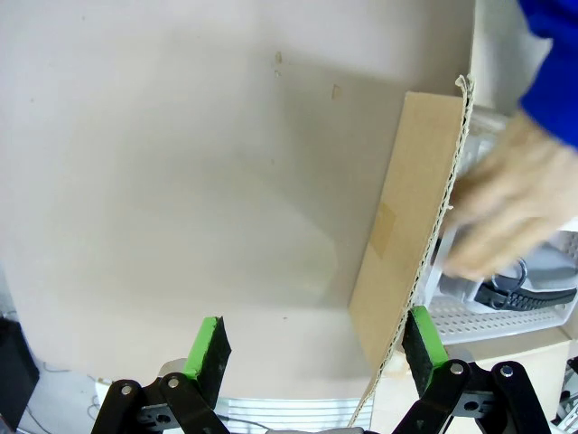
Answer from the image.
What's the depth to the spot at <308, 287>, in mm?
About 350 mm.
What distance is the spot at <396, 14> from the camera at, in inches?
About 9.7 in.
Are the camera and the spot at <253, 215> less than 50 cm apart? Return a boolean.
True
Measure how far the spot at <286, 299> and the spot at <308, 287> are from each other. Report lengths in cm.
About 2.8 cm.
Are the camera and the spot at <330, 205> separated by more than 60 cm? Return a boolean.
False
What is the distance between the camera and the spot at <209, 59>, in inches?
About 9.9 in.
